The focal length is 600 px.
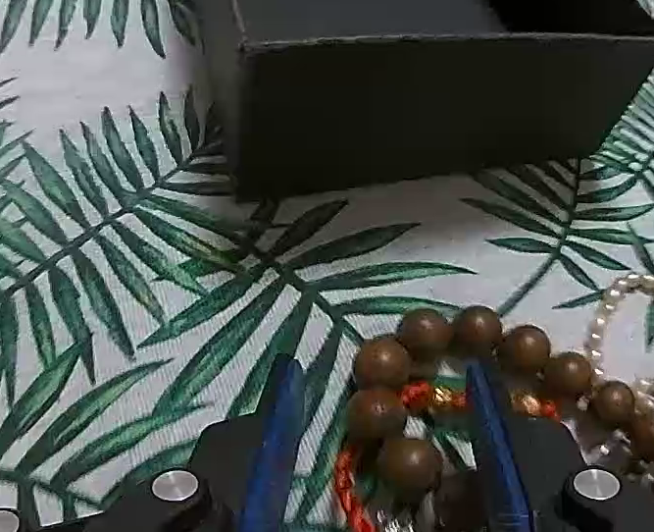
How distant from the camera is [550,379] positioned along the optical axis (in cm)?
14.2

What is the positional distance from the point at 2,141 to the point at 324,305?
112 mm

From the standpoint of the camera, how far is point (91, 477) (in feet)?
0.40

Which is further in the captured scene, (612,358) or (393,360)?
(612,358)

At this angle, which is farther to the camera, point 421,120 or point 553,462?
point 421,120

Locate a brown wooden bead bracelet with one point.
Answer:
[524, 356]

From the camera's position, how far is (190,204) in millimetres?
164

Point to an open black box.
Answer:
[388,15]

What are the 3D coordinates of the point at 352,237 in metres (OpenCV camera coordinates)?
(0.007, -0.008, 0.166)

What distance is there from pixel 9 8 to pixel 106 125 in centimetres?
8.4

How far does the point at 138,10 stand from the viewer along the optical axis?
0.673 feet

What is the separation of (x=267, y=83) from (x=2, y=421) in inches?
3.93

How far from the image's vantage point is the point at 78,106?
17.7 centimetres

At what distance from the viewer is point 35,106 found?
17.5 cm

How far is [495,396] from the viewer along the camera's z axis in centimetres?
10.3

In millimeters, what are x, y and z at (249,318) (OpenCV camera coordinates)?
(-19, 13, 149)

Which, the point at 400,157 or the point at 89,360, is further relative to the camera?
the point at 400,157

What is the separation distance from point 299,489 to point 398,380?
1.33 inches

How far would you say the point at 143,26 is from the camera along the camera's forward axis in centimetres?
20.0
